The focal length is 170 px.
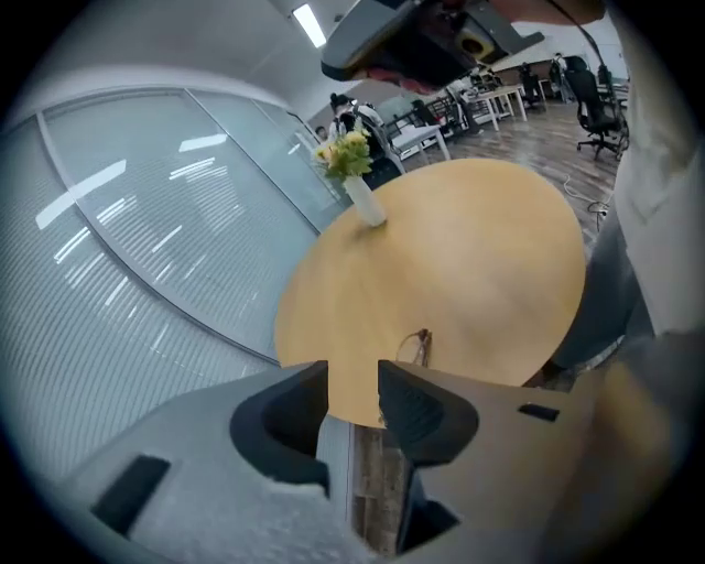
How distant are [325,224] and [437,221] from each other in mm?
1379

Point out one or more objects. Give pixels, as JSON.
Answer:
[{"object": "glasses", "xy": [419, 347]}]

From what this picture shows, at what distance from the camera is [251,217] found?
84.2 centimetres

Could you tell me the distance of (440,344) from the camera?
8.51 inches

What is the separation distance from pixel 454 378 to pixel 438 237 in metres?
0.358

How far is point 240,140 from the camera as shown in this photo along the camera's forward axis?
91.8cm

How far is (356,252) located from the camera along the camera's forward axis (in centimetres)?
53.3

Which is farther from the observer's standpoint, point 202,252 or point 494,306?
point 202,252

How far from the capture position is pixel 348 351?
0.307 m

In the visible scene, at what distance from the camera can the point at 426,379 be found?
0.217 ft

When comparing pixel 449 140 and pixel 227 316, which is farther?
pixel 449 140

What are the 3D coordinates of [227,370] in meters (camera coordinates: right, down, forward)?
(-0.454, 0.331, 0.476)

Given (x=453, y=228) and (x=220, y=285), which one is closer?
(x=453, y=228)

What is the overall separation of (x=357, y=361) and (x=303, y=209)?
138.1 centimetres

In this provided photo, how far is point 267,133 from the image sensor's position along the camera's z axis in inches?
50.57

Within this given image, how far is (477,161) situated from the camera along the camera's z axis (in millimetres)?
448

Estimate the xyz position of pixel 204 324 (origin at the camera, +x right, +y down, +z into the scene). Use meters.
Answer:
(-0.530, 0.160, 0.468)

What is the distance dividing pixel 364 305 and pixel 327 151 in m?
0.441
